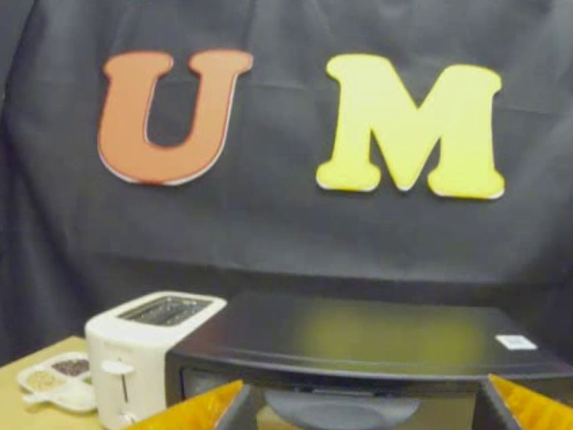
Is point x=239, y=296 nearer the camera than point x=431, y=303, or is it the reverse? Use a full sentence.
Answer: Checking point x=239, y=296 against point x=431, y=303, the one with less depth is point x=239, y=296.
Which sits closer to the camera, point x=208, y=373 or point x=387, y=46, in this frame? Use a full sentence.
Answer: Of point x=208, y=373 and point x=387, y=46, the shallower in depth is point x=208, y=373.
Guess how far point x=542, y=352 is from the lens. Use a full sentence.
Answer: Measured from the camera, point x=542, y=352 is 12.6 inches away.
Which is more close to camera, point x=260, y=359 or point x=446, y=110? Use a full sentence.
Answer: In the depth comparison of point x=260, y=359 and point x=446, y=110, the closer one is point x=260, y=359.
